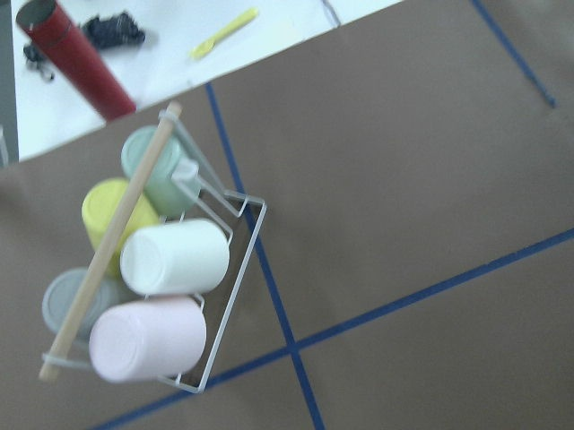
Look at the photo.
Question: camera distance: the spot at pixel (210,227) less than the spot at pixel (214,184)?
Answer: Yes

Question: Say whether the spot at pixel (354,129) is located less than 10 inches from the camera that shot this.
Answer: No

Question: What distance separates the spot at pixel (134,240) from the camera? Report lengths in inches.
Answer: 14 inches

Question: Give me the range from the camera to the spot at pixel (446,337). Report lengths in inches.
Answer: 18 inches

Question: How far away from the viewer does the spot at pixel (554,411) sit? Report lengths in inches.
Answer: 16 inches

Question: i need the depth for the spot at pixel (285,356)
Report lengths in inches.
Answer: 18 inches

Question: Let me check the distance from the spot at pixel (214,184) to the spot at pixel (354,129). Report lengths in inches.
Answer: 8 inches

Question: What's the distance between the spot at pixel (210,227) and the spot at pixel (446,337)? Report lengths in inches.
Answer: 11 inches

